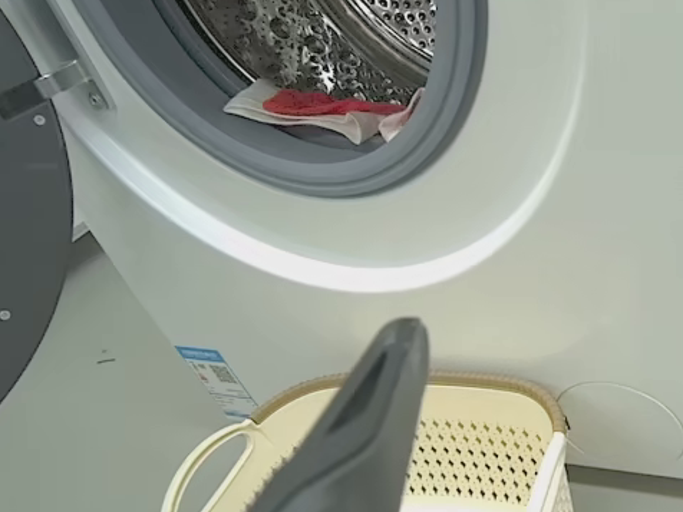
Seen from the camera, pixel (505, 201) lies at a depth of 0.427 m.
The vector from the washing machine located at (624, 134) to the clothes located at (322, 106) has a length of 0.264 m.
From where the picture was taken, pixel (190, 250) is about 0.599 m away.
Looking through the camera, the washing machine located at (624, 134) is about 0.345 m away.
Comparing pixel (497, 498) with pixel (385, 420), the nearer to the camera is pixel (385, 420).
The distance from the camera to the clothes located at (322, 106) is 0.555 m.
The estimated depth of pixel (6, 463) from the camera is 0.908 m.
